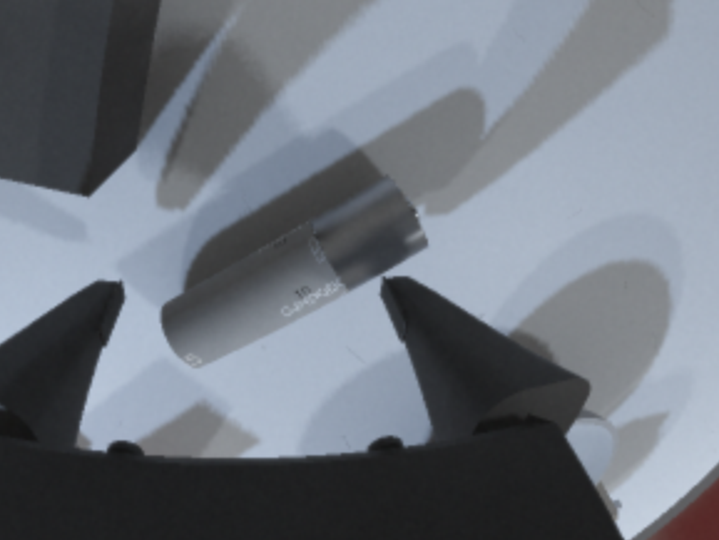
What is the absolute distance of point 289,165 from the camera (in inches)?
4.34

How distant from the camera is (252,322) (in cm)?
10.7

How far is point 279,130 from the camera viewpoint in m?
0.105

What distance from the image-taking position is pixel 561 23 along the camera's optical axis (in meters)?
0.106

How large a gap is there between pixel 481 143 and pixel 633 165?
65mm

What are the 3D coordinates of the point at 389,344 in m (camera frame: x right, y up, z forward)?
(0.010, -0.025, 0.147)

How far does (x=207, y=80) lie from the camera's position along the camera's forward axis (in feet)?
0.312

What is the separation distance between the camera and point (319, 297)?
4.22 inches

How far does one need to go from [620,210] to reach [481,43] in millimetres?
82

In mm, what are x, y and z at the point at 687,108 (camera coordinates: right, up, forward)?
(127, 52, 129)

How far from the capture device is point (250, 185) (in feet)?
0.363

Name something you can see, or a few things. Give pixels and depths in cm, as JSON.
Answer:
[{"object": "battery", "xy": [294, 274], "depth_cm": 10.4}, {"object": "block", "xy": [63, 80], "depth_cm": 5.8}]

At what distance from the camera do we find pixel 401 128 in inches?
4.39
